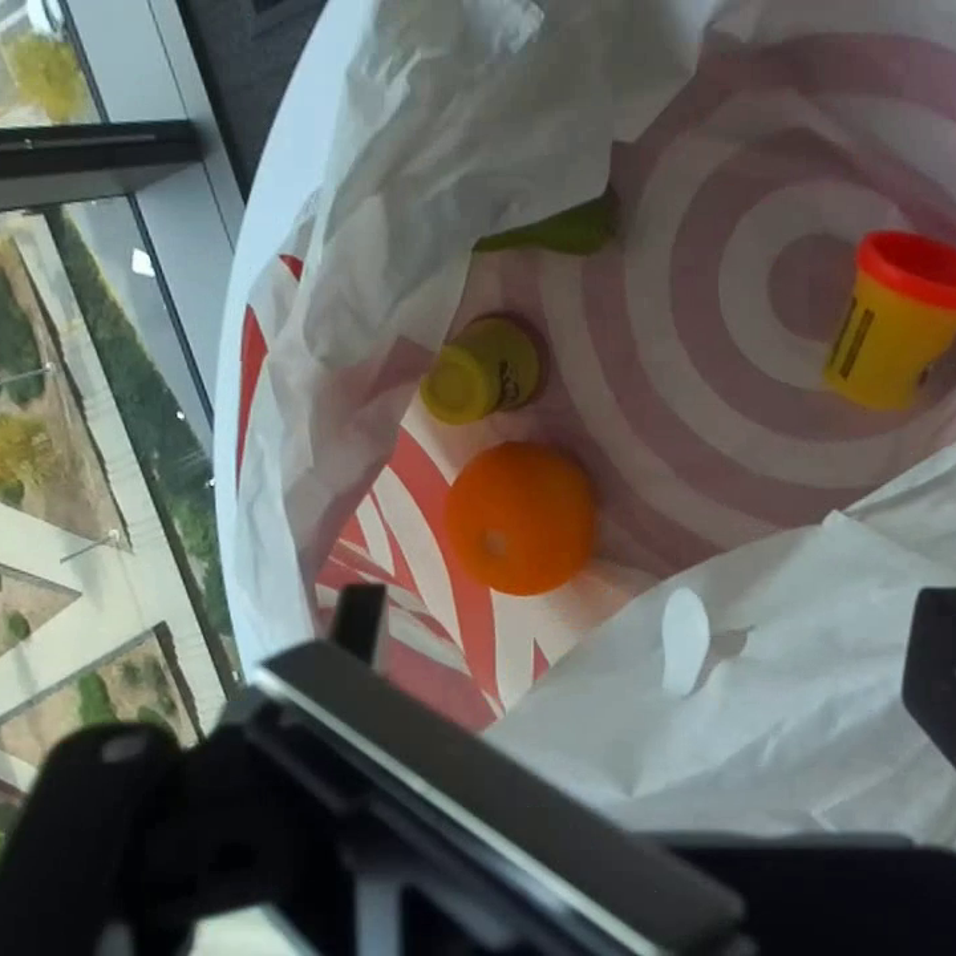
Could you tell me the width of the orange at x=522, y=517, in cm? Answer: 7.7 cm.
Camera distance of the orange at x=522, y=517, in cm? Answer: 47.0 cm.
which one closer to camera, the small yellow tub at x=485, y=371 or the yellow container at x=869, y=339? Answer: The yellow container.
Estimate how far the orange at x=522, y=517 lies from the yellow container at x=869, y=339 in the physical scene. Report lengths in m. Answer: 0.173 m.
